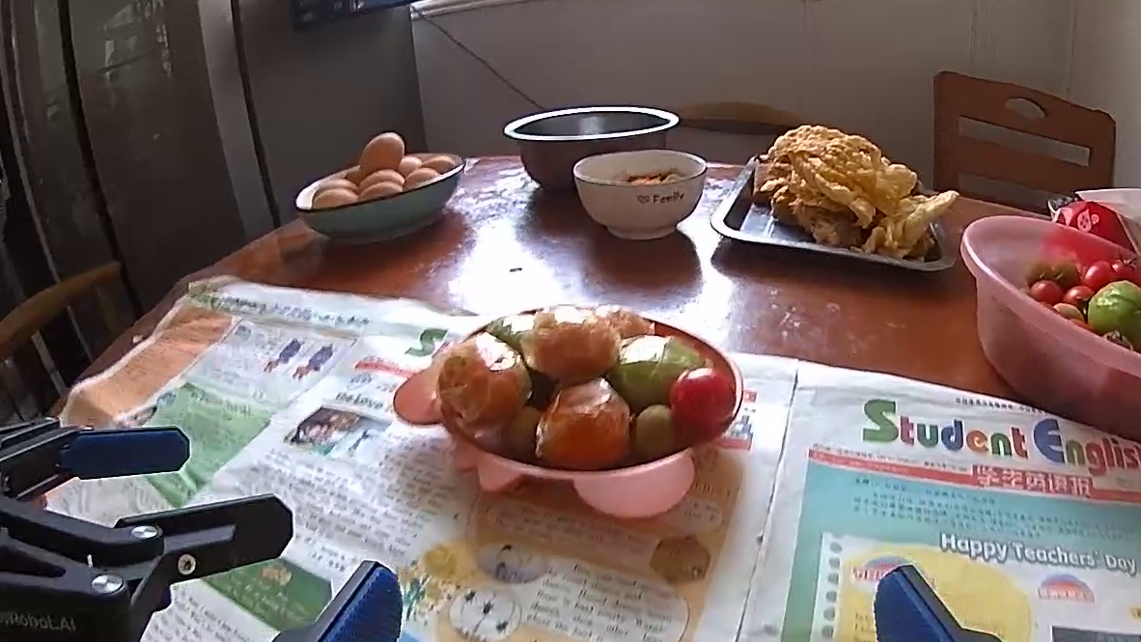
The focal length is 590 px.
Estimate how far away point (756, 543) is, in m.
0.237
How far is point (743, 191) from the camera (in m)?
0.546
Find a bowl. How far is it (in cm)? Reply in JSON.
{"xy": [555, 139], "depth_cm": 52.8}
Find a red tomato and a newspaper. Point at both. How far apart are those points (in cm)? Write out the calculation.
Red tomato: at (705, 392), depth ~ 24.8 cm
Newspaper: at (1080, 544), depth ~ 21.7 cm
Offset in the image plane ~ 19.5 cm
Depth offset = 24.8 - 21.7 = 3.1 cm
Straight-line distance = sqrt(offset in the image plane**2 + depth offset**2) = sqrt(19.5**2 + 3.1**2) = 19.7 cm
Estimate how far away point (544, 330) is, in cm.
26.5
